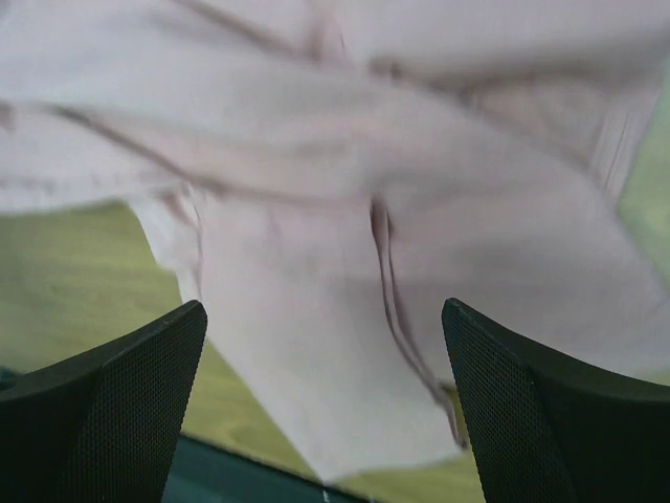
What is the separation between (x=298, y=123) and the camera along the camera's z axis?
223 mm

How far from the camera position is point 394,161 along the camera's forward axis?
20.5 centimetres

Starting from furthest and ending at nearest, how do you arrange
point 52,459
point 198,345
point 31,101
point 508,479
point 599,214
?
point 31,101, point 599,214, point 198,345, point 508,479, point 52,459

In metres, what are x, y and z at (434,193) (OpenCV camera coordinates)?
(0.047, -0.029, 0.200)

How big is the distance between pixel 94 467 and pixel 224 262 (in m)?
0.19

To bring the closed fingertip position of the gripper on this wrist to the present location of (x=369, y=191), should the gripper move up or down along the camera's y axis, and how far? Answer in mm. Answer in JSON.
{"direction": "up", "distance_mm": 52}

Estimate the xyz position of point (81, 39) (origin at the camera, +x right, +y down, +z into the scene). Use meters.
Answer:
(-0.176, -0.146, 0.277)

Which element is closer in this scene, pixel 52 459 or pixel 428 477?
pixel 52 459

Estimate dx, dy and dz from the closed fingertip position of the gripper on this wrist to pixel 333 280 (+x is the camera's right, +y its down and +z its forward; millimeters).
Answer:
(3, -4, 88)

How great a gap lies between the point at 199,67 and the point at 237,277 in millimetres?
128

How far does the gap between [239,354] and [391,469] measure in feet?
0.40

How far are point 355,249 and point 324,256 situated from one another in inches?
0.81

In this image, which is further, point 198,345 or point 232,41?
point 232,41

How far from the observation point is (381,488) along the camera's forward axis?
0.26 meters

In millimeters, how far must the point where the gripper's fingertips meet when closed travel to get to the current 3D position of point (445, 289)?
86

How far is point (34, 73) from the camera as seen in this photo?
1.006 ft

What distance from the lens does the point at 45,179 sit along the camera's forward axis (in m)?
0.33

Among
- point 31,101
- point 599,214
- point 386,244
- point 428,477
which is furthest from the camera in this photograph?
point 31,101

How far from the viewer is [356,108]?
206 millimetres

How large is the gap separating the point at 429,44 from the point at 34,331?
0.44 metres

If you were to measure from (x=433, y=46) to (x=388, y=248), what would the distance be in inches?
3.86

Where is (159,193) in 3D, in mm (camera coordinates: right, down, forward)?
(-122, -41, 280)

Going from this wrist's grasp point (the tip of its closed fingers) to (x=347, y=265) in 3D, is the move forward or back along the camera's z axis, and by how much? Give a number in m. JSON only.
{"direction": "forward", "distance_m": 0.082}

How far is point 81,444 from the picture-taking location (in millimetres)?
78

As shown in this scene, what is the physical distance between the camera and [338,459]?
265mm

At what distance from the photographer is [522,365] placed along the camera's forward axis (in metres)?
0.09
